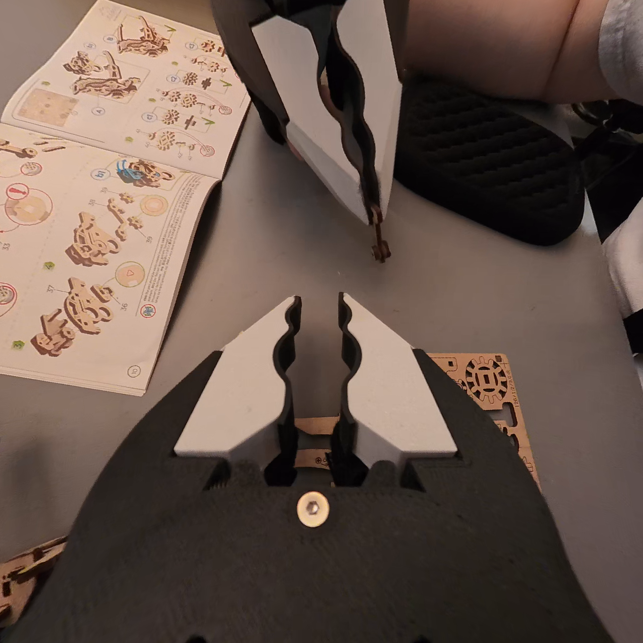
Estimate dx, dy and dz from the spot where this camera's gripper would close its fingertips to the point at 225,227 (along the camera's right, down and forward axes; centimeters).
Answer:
(-6.4, -4.9, 3.0)

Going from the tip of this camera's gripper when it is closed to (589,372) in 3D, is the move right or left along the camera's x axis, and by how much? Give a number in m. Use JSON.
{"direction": "right", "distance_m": 0.198}

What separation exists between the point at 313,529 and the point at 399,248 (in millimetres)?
190

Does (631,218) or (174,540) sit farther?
(631,218)

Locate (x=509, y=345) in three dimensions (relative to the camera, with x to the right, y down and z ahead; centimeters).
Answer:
(13.5, 1.7, 19.4)

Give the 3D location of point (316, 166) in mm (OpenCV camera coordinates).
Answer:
(-3, -82, 142)

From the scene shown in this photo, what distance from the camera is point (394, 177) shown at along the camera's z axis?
22.5 cm

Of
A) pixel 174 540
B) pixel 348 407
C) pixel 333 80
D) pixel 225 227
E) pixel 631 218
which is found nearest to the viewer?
pixel 174 540

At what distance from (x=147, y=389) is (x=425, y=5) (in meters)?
0.351

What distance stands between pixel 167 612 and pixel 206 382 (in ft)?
0.166

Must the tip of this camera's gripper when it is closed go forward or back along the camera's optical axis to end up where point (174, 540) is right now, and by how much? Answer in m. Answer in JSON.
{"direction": "back", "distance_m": 0.106}

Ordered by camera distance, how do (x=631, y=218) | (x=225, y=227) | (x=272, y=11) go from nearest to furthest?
(x=272, y=11) < (x=225, y=227) < (x=631, y=218)

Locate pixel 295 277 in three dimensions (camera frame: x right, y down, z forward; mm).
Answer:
(-17, -29, 181)

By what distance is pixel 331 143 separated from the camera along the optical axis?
13.5cm

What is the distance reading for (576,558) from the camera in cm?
15.6

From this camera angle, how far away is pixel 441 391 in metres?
0.079

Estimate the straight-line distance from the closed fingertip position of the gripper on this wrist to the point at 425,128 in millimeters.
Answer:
181

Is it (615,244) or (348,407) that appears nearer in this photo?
(348,407)

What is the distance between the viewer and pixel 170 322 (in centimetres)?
15.7

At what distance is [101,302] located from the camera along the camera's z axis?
0.485 feet

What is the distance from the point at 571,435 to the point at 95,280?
1.013ft

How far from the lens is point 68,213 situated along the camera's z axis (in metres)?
0.152

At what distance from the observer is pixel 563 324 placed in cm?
20.8

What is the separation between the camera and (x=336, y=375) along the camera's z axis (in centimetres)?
16.5

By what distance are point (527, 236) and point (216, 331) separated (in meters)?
0.253

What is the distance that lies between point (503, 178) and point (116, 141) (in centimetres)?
29.0

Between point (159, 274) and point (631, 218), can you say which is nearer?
point (159, 274)
